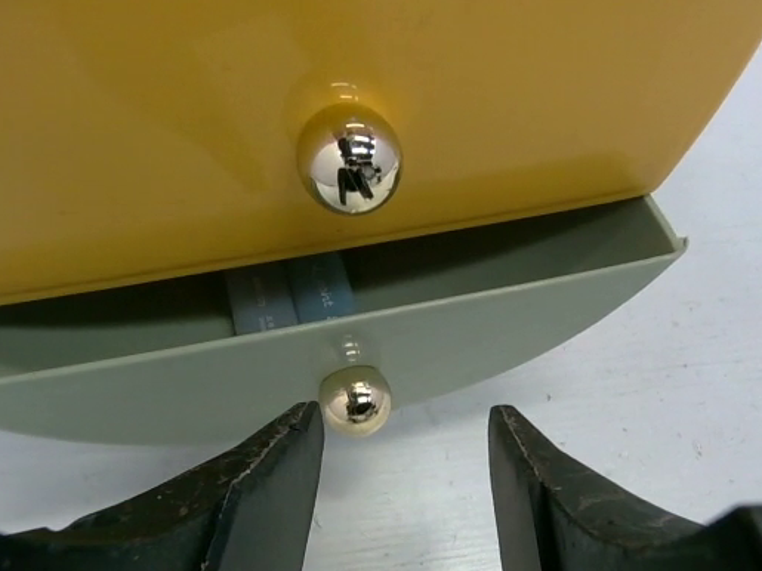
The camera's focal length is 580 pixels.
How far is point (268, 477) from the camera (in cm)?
10.3
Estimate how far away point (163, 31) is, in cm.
9.1
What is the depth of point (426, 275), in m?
0.206
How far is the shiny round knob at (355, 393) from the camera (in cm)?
16.8
